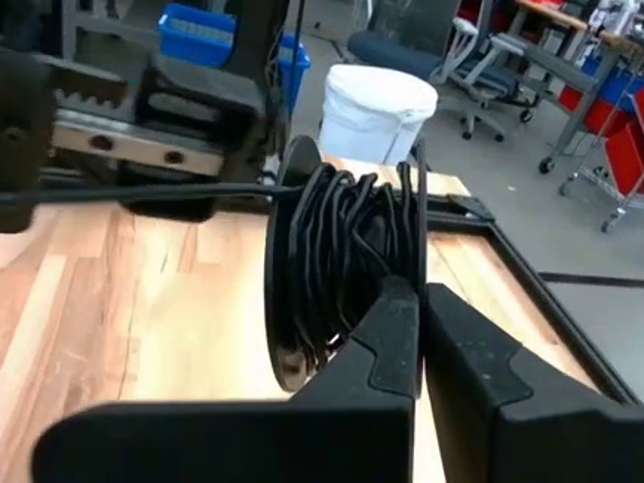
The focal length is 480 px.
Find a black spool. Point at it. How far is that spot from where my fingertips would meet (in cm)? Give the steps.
Where the fingertips would meet: at (421, 299), depth ~ 10.9 cm
Black spool: at (304, 320), depth ~ 11.9 cm
Ahead = object depth - fingertip depth = 11.9 - 10.9 = 1.0 cm
Right of the fingertips ~ -2.8 cm
Down from the fingertips ~ 0.7 cm
Straight-line distance = sqrt(ahead**2 + right**2 + down**2) = sqrt(1.0**2 + (-2.8)**2 + 0.7**2) = 3.1 cm
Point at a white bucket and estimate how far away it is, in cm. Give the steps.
Location: (380, 103)
Edges: (324, 106), (422, 123)
Size in the image = sqrt((422 - 324)**2 + (123 - 106)**2) = 99 px
True size ~ 36.8 cm
Depth = focal length * true size / size in the image = 480 * 36.8 / 99 = 178.4 cm
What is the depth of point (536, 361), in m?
0.069
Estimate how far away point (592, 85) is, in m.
3.198
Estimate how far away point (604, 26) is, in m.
3.065
